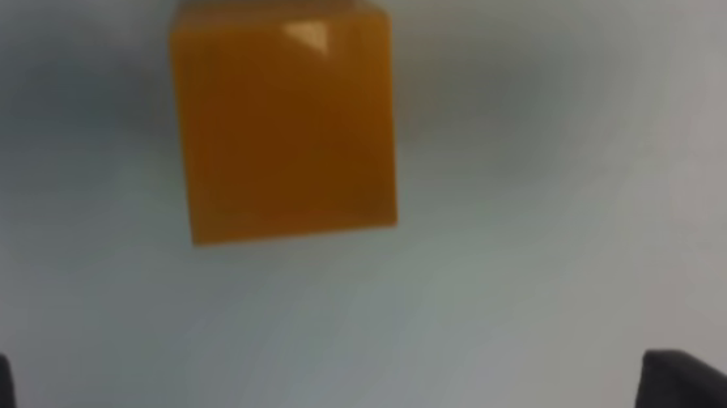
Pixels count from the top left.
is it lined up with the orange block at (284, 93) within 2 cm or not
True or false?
false
